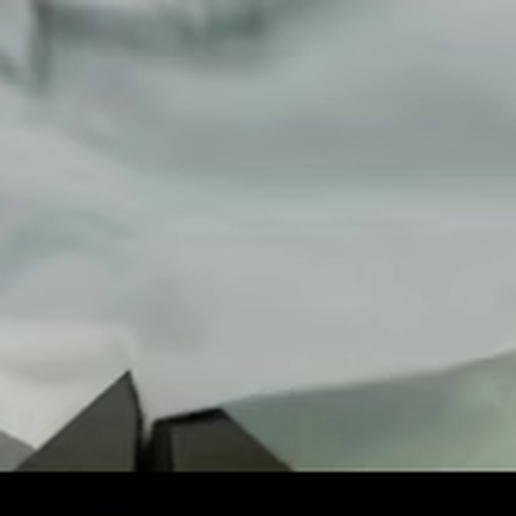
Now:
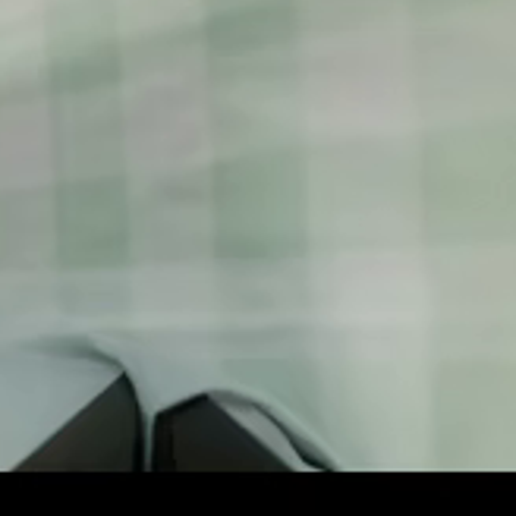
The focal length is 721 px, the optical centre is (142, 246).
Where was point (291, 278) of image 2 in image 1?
out of view
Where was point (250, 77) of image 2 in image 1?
out of view
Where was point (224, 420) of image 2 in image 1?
on the gripper
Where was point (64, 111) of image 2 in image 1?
out of view
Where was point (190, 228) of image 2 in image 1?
out of view
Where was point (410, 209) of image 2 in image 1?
out of view
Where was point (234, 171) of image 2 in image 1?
out of view
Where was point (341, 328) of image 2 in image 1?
out of view
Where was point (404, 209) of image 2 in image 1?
out of view
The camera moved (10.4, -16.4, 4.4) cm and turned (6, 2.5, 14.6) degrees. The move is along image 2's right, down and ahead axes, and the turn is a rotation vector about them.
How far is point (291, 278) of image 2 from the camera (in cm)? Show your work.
In image 1: out of view, so can't triangulate
Depth by eye ≈ 28.6 cm
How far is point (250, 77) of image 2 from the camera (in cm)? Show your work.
In image 1: out of view, so can't triangulate
Depth by eye ≈ 29.4 cm
